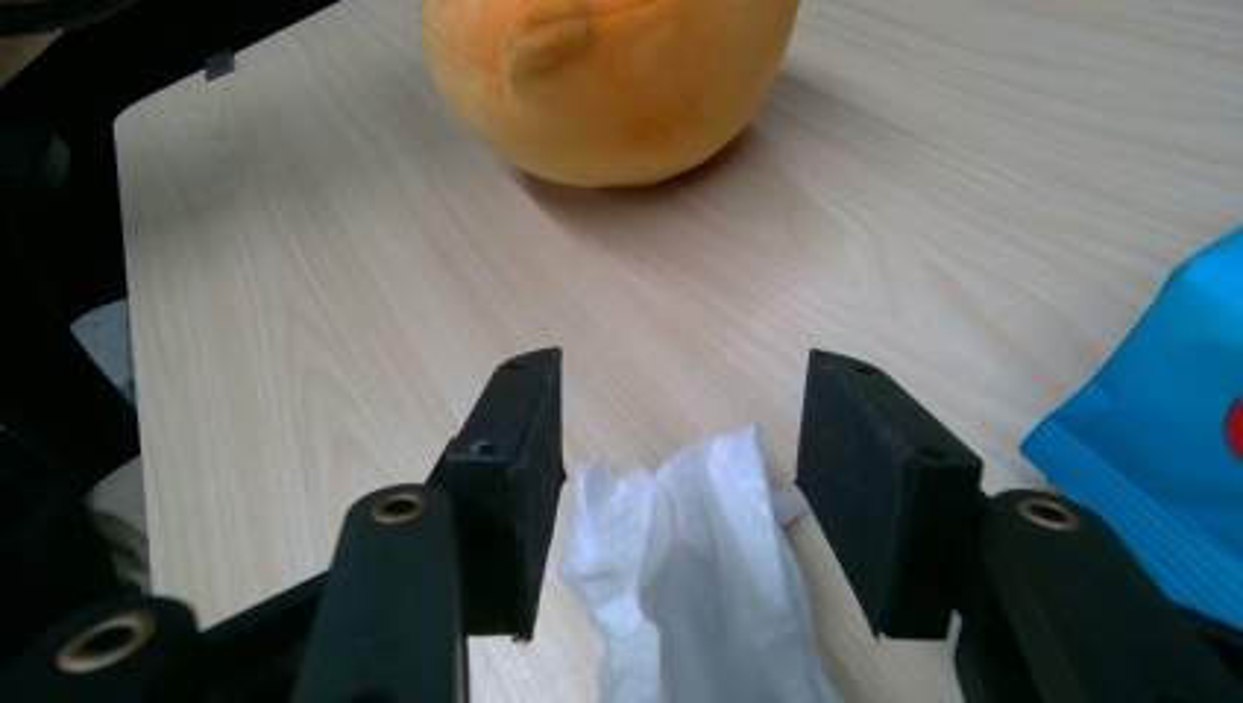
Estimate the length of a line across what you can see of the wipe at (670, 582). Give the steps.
Actual size ≈ 5.1 cm
Edges: (582, 597), (796, 562)
Apparent size = √((796 − 582)² + (597 − 562)²) = 217 px
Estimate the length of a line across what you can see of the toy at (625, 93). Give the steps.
Actual size ≈ 11.4 cm
Edges: (444, 93), (763, 93)
Apparent size = 763 − 444 = 319 px
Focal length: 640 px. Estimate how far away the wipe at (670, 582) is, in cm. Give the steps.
Distance from the camera = focal length × actual size / apparent size = 640 × 5.1 / 217 = 15.0 cm
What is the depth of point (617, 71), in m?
0.20
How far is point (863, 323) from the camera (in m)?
0.19
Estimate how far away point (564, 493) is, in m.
0.18
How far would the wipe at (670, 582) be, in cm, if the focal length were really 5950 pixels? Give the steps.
Distance from the camera = focal length × actual size / apparent size = 5950 × 5.1 / 217 = 139.8 cm
